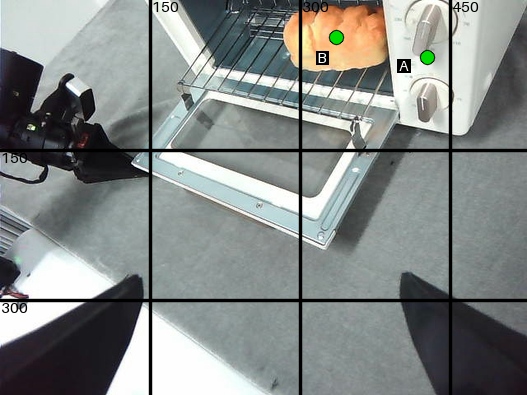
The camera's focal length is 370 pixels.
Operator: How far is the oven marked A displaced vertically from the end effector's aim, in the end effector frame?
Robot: Up: 68 millimetres
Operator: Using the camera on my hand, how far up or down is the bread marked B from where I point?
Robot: Up: 84 millimetres
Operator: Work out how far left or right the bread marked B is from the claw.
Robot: Right: 60 millimetres
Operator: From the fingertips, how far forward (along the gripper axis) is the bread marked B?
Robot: Approximately 267 millimetres
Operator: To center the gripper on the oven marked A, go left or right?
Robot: Right
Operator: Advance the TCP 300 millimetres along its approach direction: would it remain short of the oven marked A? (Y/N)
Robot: N
